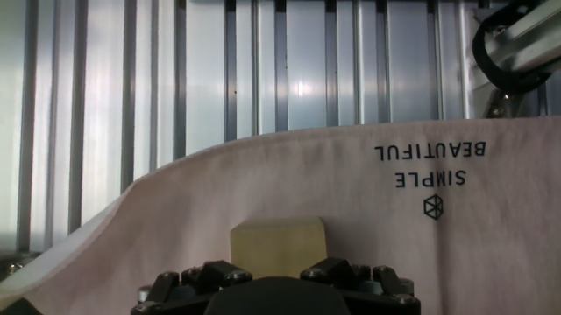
Can you tell how far the surface at (469,73) is from the camera? (in millimetres) A rough figure will do. Number only.
Answer: 308
What's the depth to the surface at (318,31)? (in millimetres) A rough figure will do. Number only.
Answer: 314
Not the pixel distance, the real one: how far is the surface at (360,101) from the surface at (469,73)? (in millimetres) A rough figure will do. Number only.
Answer: 86
Give the 3D distance separating the surface at (461,225) and the surface at (318,31). (in millimetres) A rough figure will do. Number only.
Answer: 183
Estimate the distance from the camera to the surface at (453,254). (in millimetres) A rough figure will do. Number only.
Answer: 294
What distance is the surface at (360,101) from the camera at? (in millimetres) A rough figure will do. Number only.
Answer: 309
